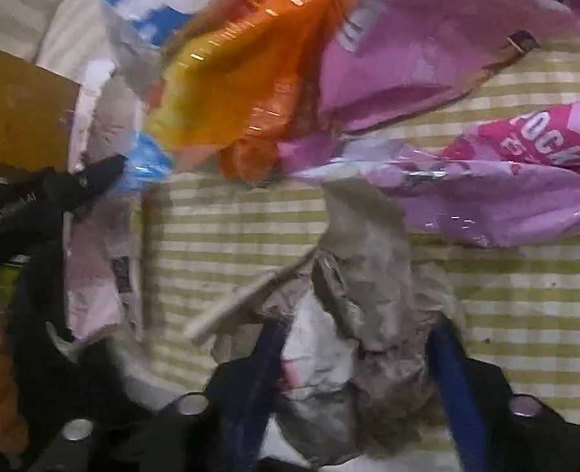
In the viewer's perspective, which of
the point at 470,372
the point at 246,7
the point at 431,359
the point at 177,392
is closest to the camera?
the point at 470,372

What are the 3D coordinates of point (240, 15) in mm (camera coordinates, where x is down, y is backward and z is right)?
(-79, -128, -21)

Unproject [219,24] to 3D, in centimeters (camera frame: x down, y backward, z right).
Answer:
(-7.5, -12.8, -2.8)

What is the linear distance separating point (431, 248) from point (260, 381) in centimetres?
9.1

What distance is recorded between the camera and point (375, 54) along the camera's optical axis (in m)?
0.12

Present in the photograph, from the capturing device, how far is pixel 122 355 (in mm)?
252

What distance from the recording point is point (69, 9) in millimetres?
711

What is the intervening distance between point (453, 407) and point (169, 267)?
0.19 m

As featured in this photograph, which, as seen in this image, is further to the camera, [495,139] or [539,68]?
[539,68]

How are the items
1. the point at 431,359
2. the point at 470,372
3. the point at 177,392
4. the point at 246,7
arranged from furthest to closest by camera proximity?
the point at 177,392 > the point at 246,7 > the point at 431,359 > the point at 470,372

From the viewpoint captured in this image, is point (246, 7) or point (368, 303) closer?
point (368, 303)

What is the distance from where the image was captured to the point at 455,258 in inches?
5.68

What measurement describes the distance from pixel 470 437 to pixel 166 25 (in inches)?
5.92

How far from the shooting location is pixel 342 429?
0.334 ft

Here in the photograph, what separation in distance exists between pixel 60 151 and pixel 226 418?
1.226ft

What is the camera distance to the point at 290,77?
0.422 ft

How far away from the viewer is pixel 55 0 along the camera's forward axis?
31.55 inches

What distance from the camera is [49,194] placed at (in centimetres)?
14.4

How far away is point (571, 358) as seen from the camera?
0.372 feet

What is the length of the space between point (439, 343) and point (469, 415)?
1.20 inches

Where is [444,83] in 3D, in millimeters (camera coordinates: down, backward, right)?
(-56, -130, 55)

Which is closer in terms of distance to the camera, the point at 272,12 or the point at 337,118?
the point at 272,12

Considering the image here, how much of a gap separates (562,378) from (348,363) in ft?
0.28
